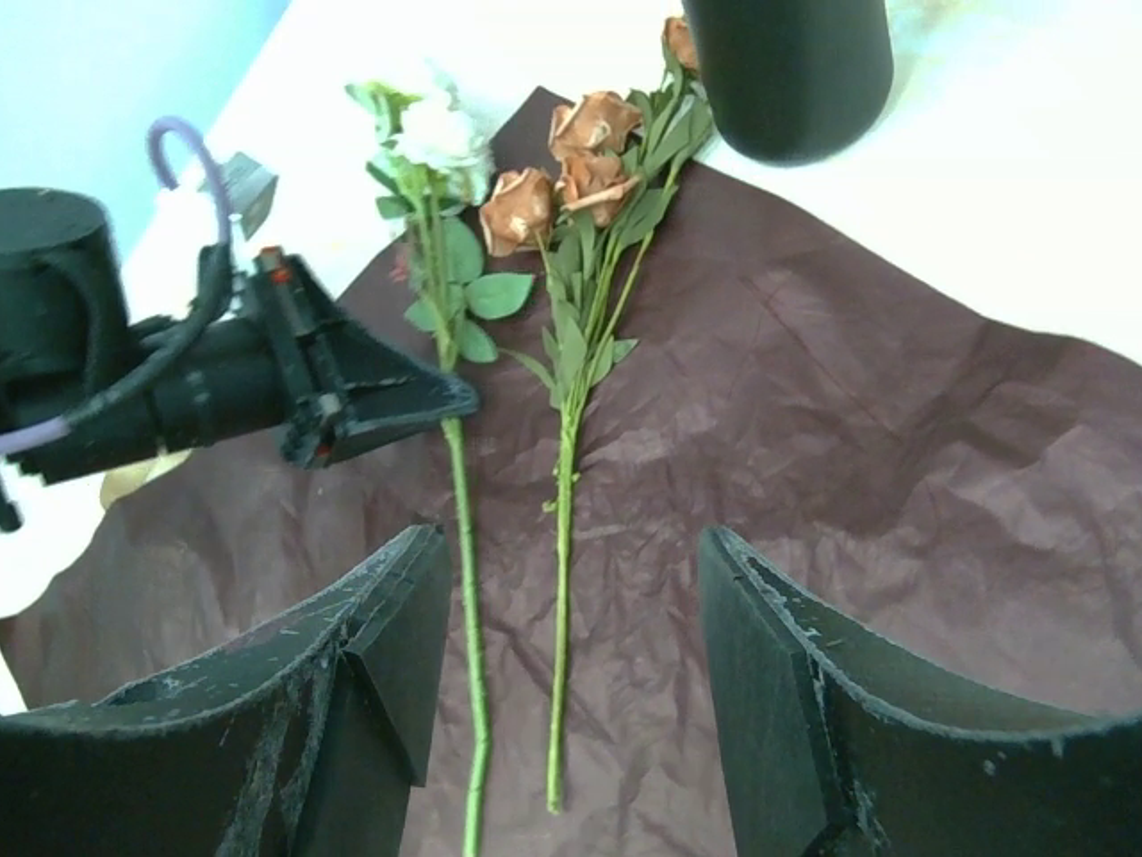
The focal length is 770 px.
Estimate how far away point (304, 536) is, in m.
0.459
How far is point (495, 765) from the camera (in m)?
0.364
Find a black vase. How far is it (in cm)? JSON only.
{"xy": [796, 54], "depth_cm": 37.1}
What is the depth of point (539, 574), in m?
0.393
